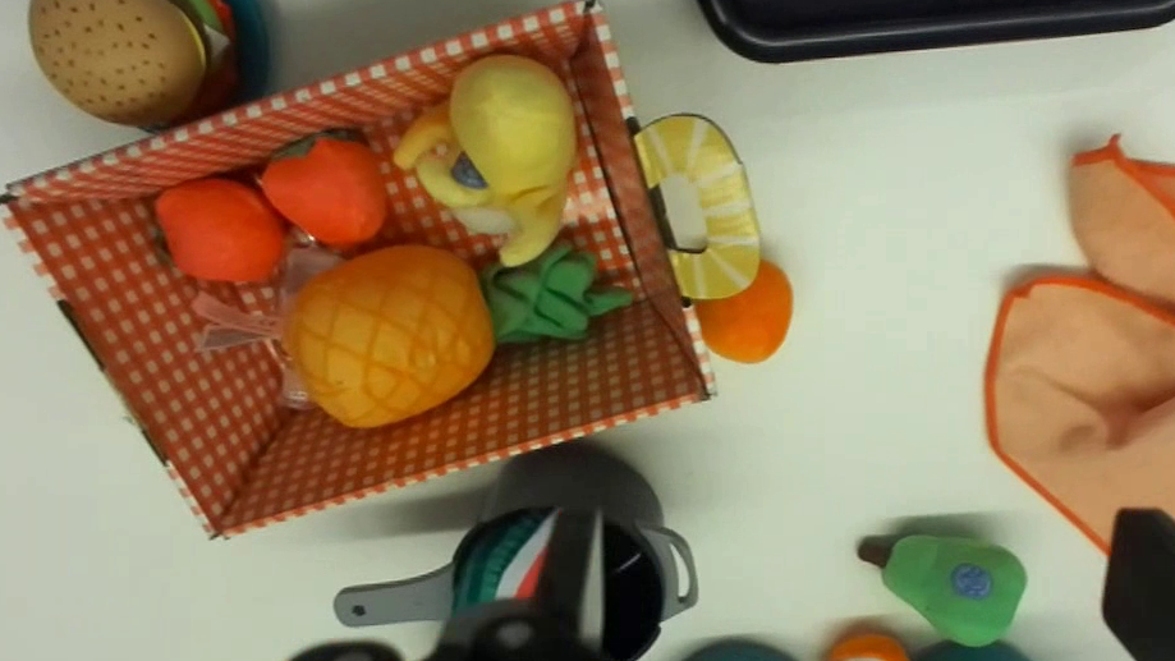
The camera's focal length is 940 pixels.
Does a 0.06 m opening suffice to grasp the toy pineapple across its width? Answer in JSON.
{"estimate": false}
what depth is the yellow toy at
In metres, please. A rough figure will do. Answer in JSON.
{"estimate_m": 0.36}
